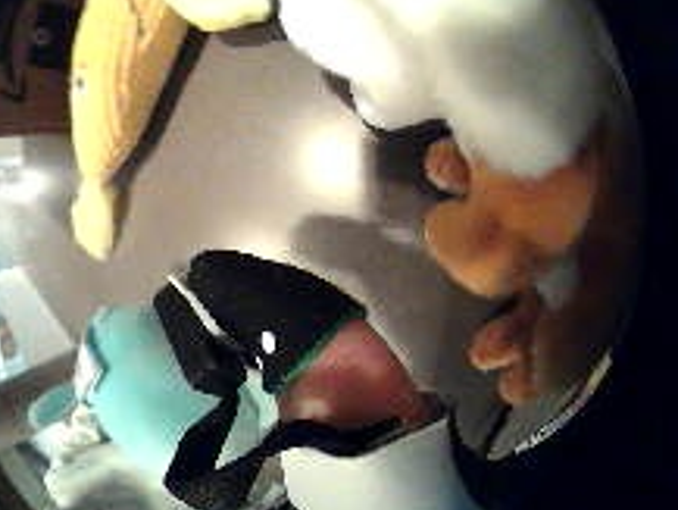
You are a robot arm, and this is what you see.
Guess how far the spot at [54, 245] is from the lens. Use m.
0.177 m, roughly.
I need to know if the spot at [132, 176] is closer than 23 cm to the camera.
yes
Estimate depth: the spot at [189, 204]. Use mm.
Depth: 130 mm.
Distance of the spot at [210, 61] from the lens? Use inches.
Estimated at 3.9 in.
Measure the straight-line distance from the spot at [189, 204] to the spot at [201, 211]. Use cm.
1.1 cm or so.
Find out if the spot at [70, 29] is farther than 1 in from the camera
yes
